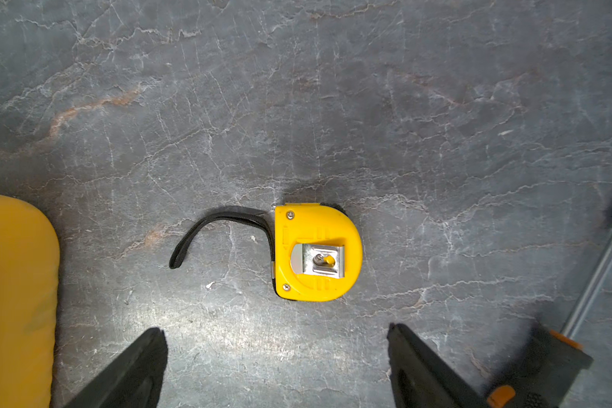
1. What lateral and vertical jog brings the TCP onto the line toward the black-and-orange screwdriver near (550, 361) in centimetres?
16.1 centimetres right / 5.8 centimetres down
2. Tell me whether the jaws would still fall short of the black-and-orange screwdriver near (550, 361) once pushed 1.8 centimetres along their axis. Reply YES or NO.
YES
3. Say whether the arm needs to shift left or right to align with the yellow-orange storage box near (10, 277).
Left
